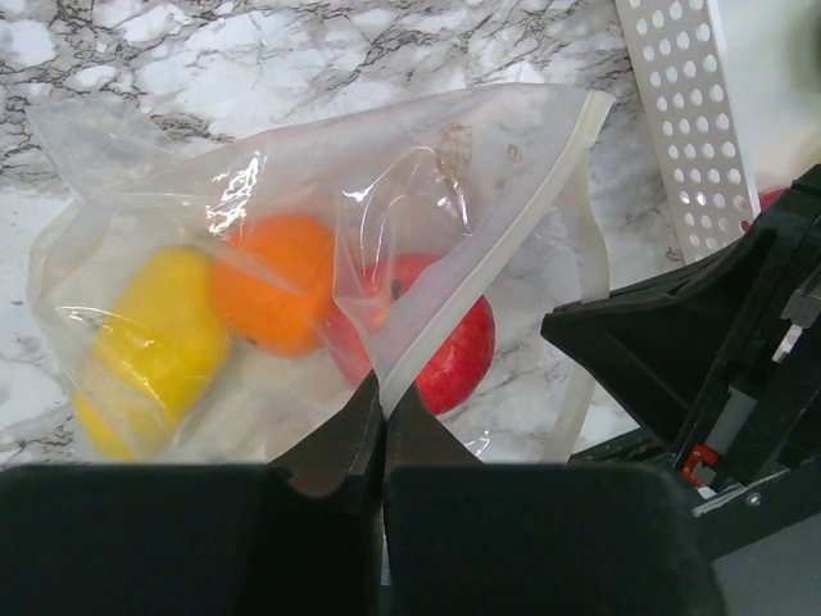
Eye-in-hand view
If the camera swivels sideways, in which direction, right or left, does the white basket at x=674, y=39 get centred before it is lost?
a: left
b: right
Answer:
b
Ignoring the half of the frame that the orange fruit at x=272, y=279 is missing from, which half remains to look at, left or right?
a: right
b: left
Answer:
b
